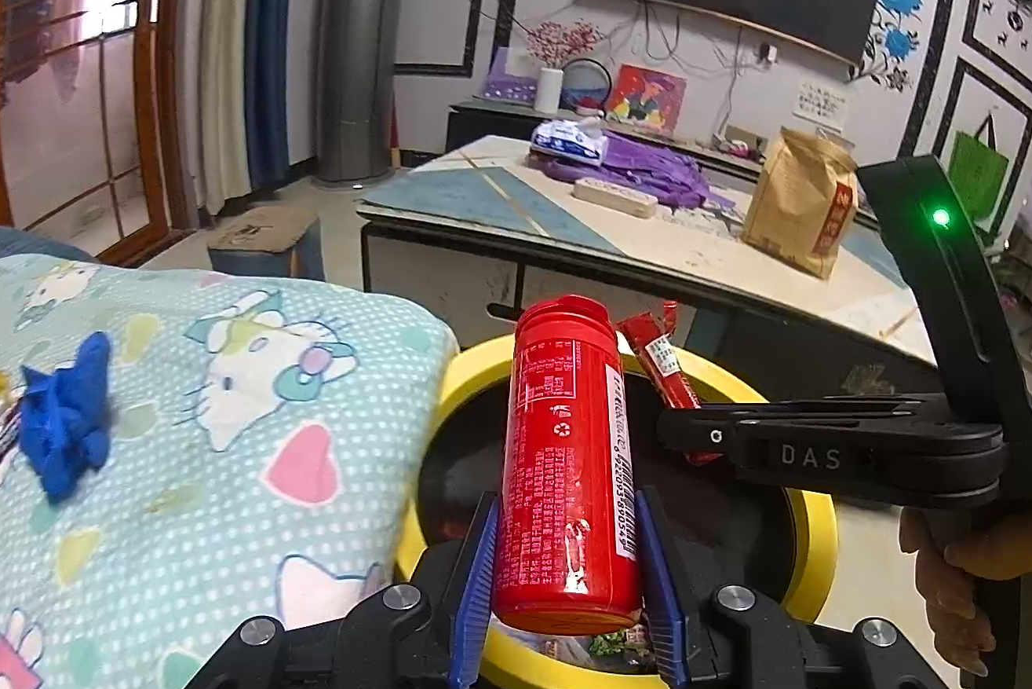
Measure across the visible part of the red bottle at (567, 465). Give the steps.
Physical size ~ 3.2 cm
Endpoints: (503, 465), (632, 465)
Apparent size = 632 - 503 = 129 px
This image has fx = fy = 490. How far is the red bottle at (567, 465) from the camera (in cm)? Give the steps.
Distance = focal length * physical size / apparent size = 490 * 3.2 / 129 = 12.2 cm
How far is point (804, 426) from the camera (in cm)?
13.2
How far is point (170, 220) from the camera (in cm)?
148.2
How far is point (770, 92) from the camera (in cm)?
167.4
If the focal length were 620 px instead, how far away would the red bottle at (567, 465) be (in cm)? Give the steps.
Distance = focal length * physical size / apparent size = 620 * 3.2 / 129 = 15.4 cm
